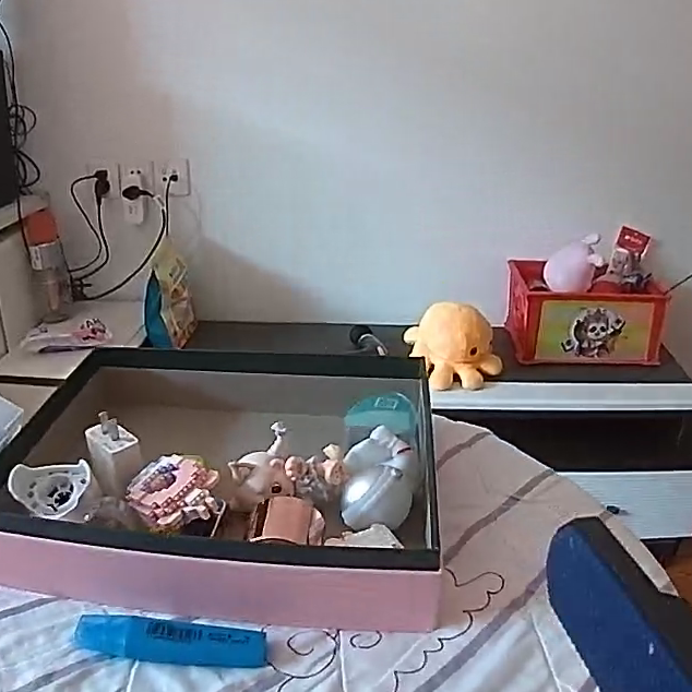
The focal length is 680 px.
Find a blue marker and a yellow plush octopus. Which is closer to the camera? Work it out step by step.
Blue marker: pixel (131, 636), depth ≈ 32.1 cm
Yellow plush octopus: pixel (452, 336), depth ≈ 122.9 cm
Compare the depths: 32.1 < 122.9
Closer: blue marker
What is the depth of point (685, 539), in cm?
120.2
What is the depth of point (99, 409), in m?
0.56
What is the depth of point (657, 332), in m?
1.22
